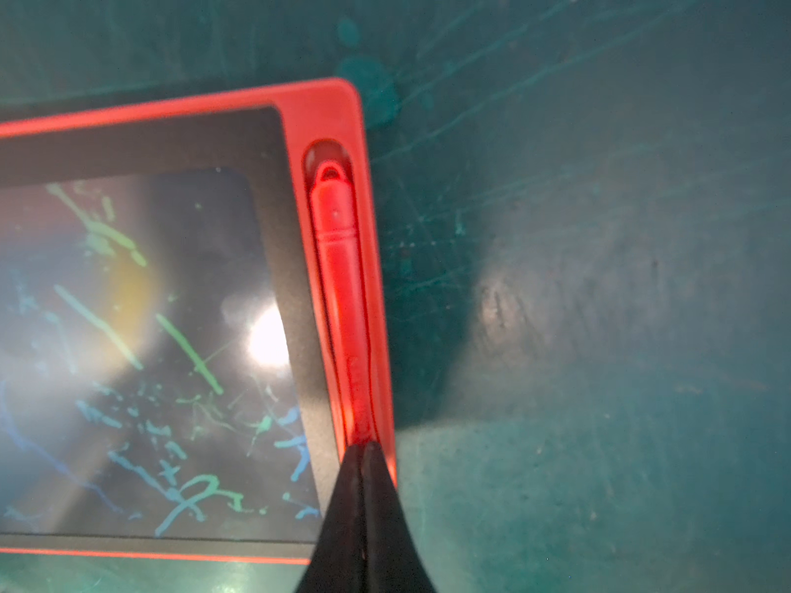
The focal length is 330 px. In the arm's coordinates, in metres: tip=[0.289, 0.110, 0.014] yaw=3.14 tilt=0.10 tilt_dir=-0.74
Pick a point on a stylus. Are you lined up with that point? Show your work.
Stylus: at (333, 194)
Where the gripper would land: (358, 450)
Error right in the image ~ -0.005 m
Error up in the image ~ 0.072 m
Image right, in the arm's axes = (cos(yaw), sin(yaw)) = (cos(3.14), sin(3.14)) = (-1.000, 0.002)
Image up, in the arm's axes = (-sin(yaw), cos(yaw)) = (-0.002, -1.000)
Move = error right * image right + error up * image up = -0.005 * (-1.000, 0.002) + 0.072 * (-0.002, -1.000) = (0.005, -0.072) m
Goal = tip + move = (0.289, 0.110) + (0.005, -0.072) = (0.294, 0.038) m
Distance to move = sqrt(0.005**2 + (-0.072)**2) = 0.072 m
Lined up (within 0.02 m)? 0.072 >= 0.02, so no
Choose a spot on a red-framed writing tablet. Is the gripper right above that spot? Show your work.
Red-framed writing tablet: at (135, 384)
Where the gripper would land: (358, 450)
Error right in the image ~ -0.064 m
Error up in the image ~ 0.020 m
Image right, in the arm's axes = (cos(yaw), sin(yaw)) = (cos(3.14), sin(3.14)) = (-1.000, 0.002)
Image up, in the arm's axes = (-sin(yaw), cos(yaw)) = (-0.002, -1.000)
Move = error right * image right + error up * image up = -0.064 * (-1.000, 0.002) + 0.020 * (-0.002, -1.000) = (0.064, -0.020) m
Goal = tip + move = (0.289, 0.110) + (0.064, -0.020) = (0.353, 0.090) m
Distance to move = sqrt(0.064**2 + (-0.020)**2) = 0.067 m
Lined up (within 0.02 m)? 0.067 >= 0.02, so no
